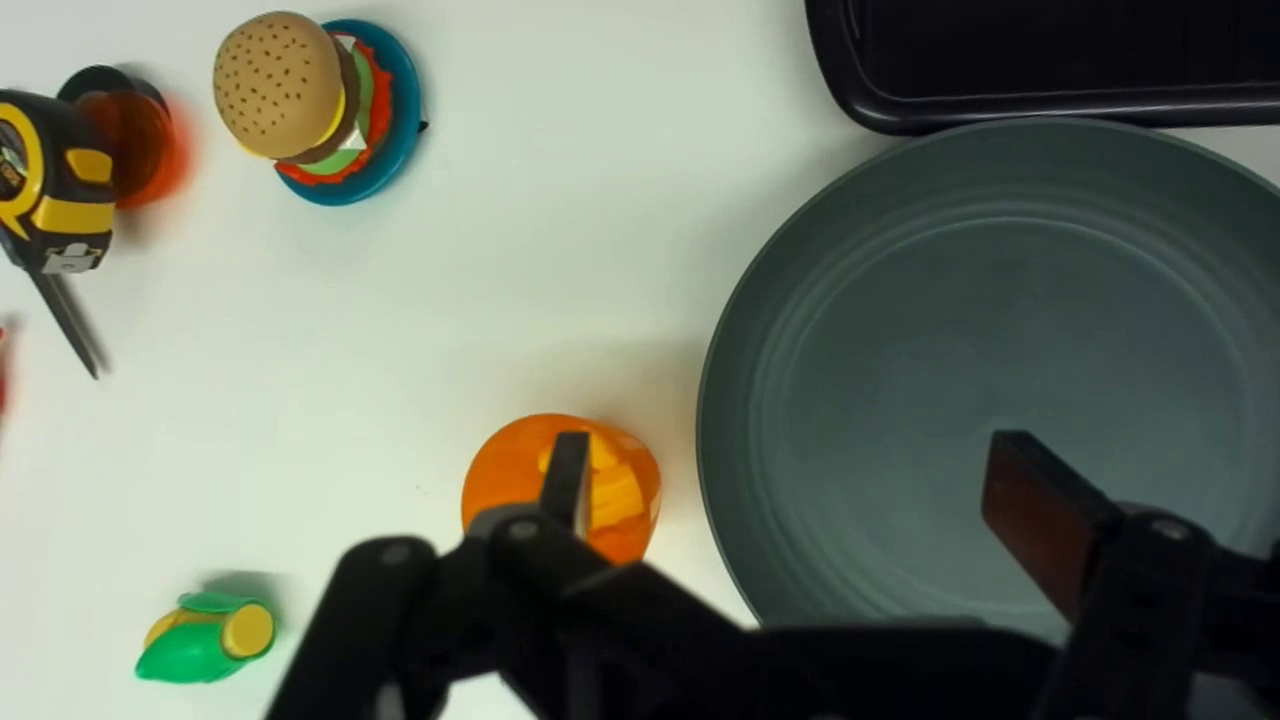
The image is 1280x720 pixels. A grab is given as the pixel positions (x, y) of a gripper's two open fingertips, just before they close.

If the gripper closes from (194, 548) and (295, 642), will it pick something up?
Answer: No

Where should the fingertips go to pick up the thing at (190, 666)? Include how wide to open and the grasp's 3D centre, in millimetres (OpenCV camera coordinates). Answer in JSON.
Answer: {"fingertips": [[228, 572], [228, 685]], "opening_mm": 62, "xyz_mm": [-228, 146, 403]}

